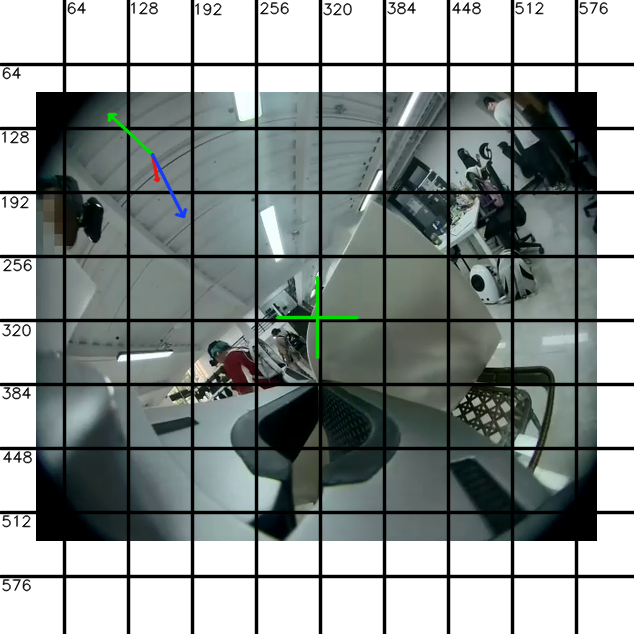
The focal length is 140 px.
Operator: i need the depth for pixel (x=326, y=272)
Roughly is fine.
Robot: 5.1 metres
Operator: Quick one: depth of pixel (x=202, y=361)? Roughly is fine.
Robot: 7.5 metres
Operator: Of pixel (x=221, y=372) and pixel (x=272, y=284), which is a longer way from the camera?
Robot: pixel (x=272, y=284)
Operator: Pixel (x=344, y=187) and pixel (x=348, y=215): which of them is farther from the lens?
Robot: pixel (x=348, y=215)
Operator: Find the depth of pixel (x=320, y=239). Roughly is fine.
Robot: 3.8 metres
